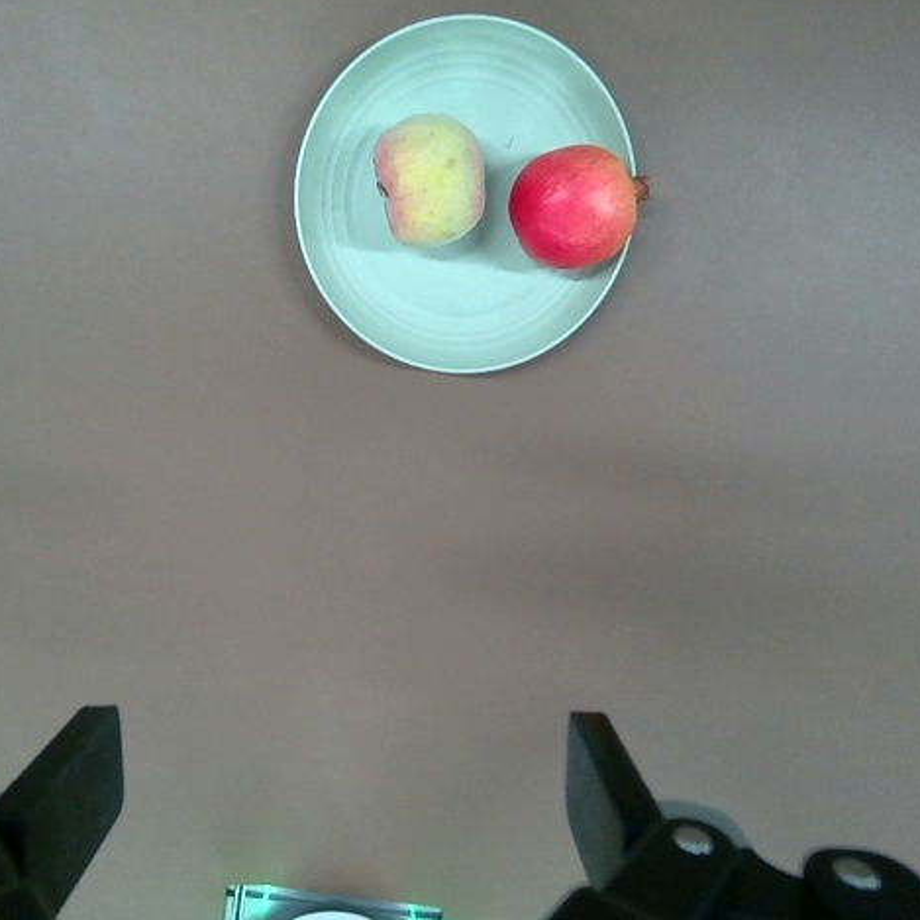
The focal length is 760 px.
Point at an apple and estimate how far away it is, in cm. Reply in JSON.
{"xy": [573, 206], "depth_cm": 45.3}
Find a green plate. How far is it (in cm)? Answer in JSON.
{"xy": [456, 324], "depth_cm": 53.6}
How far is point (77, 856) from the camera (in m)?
0.130
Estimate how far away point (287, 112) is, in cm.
50.7
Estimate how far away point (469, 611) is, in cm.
60.0
